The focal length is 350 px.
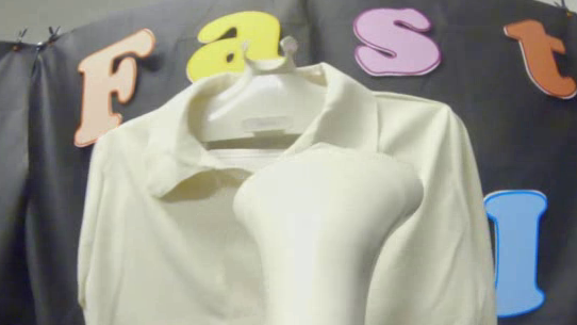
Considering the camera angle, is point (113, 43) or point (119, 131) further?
point (113, 43)

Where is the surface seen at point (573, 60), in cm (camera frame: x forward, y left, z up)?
(66.4, -71.8, 39.1)

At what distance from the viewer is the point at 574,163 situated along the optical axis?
23.97 inches

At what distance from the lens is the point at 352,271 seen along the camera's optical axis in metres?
0.112

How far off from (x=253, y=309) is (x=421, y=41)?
0.746 metres

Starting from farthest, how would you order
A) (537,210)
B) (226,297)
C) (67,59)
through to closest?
1. (67,59)
2. (537,210)
3. (226,297)

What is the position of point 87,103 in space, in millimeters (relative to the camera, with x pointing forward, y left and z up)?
(825, 533, 218)

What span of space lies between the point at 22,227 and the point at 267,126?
2.672 ft

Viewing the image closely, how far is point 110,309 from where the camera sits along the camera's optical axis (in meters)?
0.278

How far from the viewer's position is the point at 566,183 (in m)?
0.602

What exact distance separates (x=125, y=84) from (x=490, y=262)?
34.66 inches

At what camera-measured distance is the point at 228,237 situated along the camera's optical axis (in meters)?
0.287

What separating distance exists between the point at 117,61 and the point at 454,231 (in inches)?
36.08

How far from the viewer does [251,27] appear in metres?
0.796

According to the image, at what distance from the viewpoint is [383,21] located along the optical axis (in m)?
0.760

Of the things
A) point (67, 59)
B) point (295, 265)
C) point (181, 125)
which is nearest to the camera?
point (295, 265)

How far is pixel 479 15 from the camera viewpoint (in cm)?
73.1

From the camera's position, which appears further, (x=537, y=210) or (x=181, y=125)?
(x=537, y=210)

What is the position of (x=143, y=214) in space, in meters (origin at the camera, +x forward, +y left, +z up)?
(0.307, 0.138, -0.049)

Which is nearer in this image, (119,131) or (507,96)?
(119,131)

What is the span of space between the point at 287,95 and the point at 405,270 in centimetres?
22.5

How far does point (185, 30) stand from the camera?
829 mm

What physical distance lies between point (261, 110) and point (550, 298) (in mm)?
720
